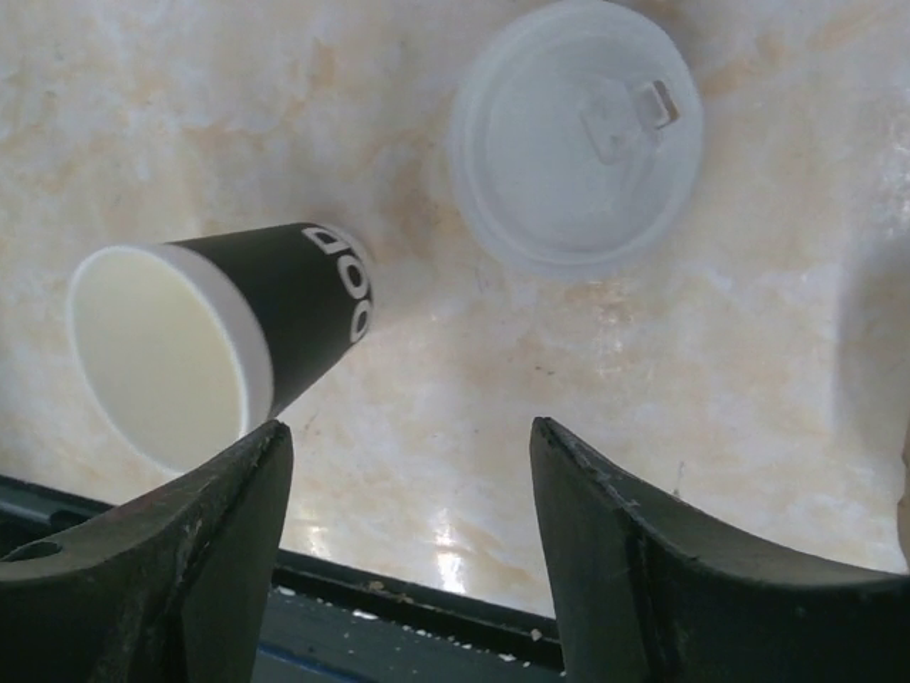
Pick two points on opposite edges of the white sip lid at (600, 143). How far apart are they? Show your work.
Real span ≈ 9.5 cm
Endpoints: (452, 114), (699, 163)
Apparent span = √((699 - 452)² + (163 - 114)²) = 252 px
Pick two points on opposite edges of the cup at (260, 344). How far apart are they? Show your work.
Real span ≈ 11.5 cm
Endpoints: (78, 366), (366, 332)
Apparent span = √((366 - 78)² + (366 - 332)²) = 290 px
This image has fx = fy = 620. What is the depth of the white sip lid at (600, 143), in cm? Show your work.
Depth = focal length · real span / apparent span = 620 · 9.5 / 252 = 23.4 cm
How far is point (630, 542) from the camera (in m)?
0.080
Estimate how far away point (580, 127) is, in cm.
22.7
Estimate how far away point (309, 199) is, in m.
0.294
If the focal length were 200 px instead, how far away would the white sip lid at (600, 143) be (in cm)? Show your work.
Depth = focal length · real span / apparent span = 200 · 9.5 / 252 = 7.5 cm
